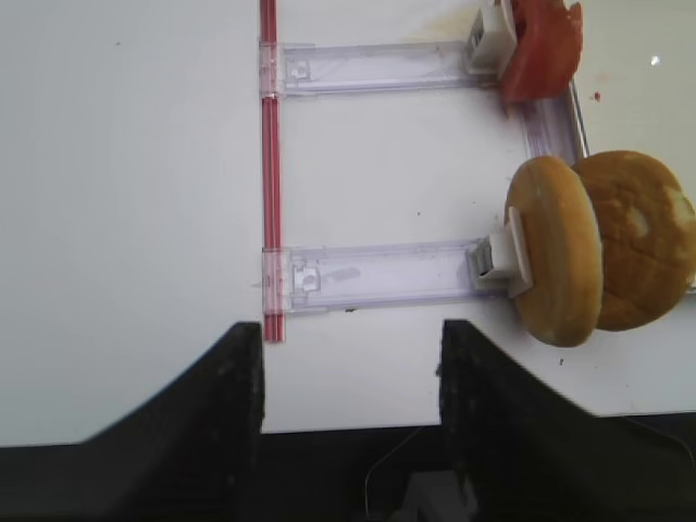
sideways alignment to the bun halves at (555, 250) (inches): right 4
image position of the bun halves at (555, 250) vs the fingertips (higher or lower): higher
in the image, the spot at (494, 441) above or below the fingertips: below
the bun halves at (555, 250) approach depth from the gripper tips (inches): 4
